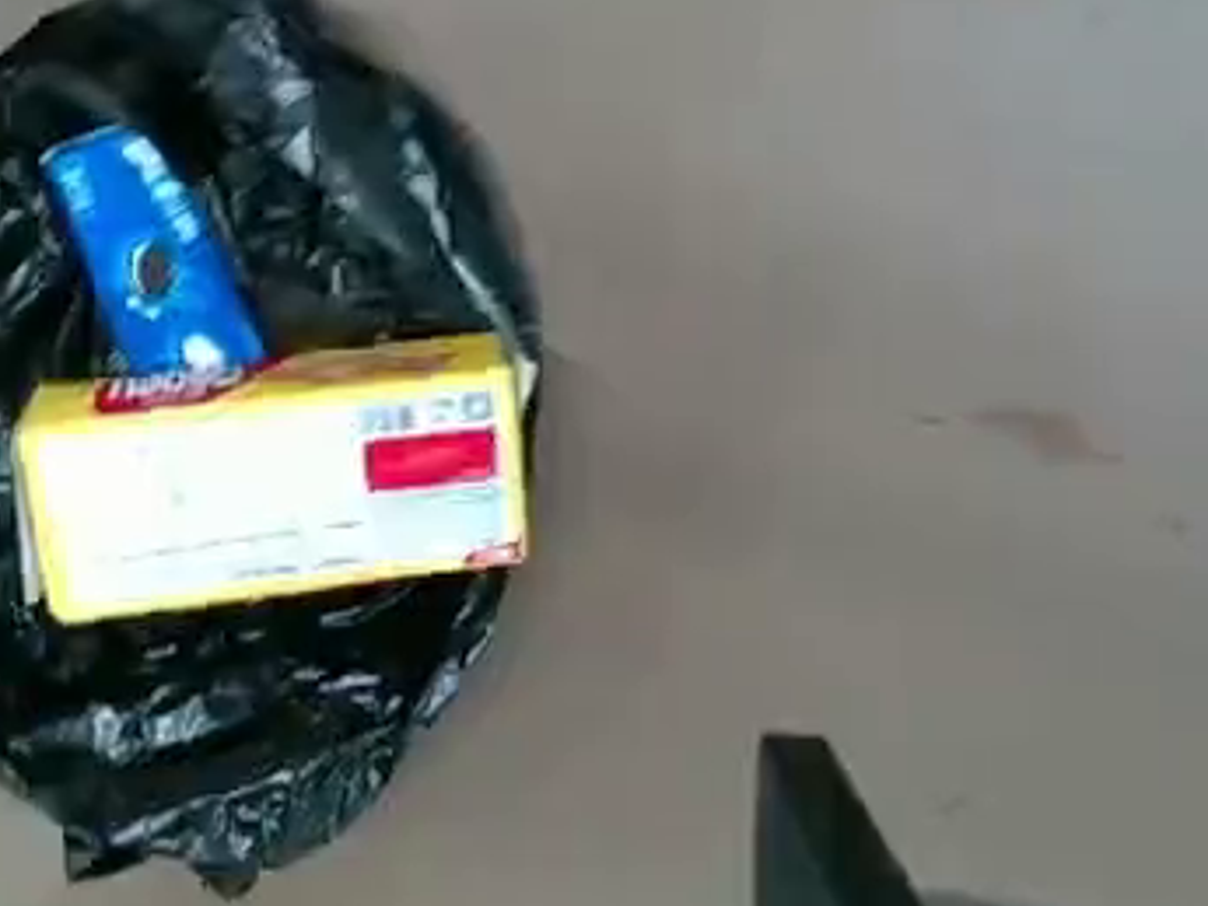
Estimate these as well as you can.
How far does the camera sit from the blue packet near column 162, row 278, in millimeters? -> 558
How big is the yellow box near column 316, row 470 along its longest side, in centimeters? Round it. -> 20
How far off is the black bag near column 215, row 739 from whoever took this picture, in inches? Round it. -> 24
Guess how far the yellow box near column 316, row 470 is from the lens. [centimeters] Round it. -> 55
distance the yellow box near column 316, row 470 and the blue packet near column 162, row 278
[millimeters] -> 101
